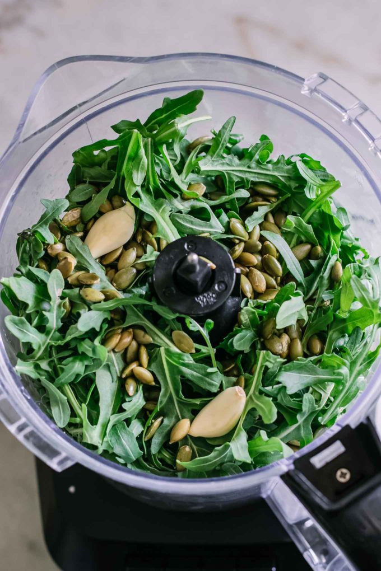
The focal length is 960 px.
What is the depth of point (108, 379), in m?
0.444
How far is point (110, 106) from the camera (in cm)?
51.2
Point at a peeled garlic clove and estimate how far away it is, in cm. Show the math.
Pixel: (219, 414)
Endpoints: (191, 435), (244, 392)
Size in pixels = √((244 − 191)² + (435 − 392)²) = 68 px
Real size ≈ 3.2 cm
Depth = focal length × real size / size in pixels = 960 × 3.2 / 68 = 45.2 cm
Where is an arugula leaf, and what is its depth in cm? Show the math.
Pixel: (286, 254)
Endpoints: (266, 230), (304, 283)
Size in pixels = √((304 − 266)² + (283 − 230)²) = 65 px
Real size ≈ 3.2 cm
Depth = focal length × real size / size in pixels = 960 × 3.2 / 65 = 47.3 cm
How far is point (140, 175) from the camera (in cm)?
46.0
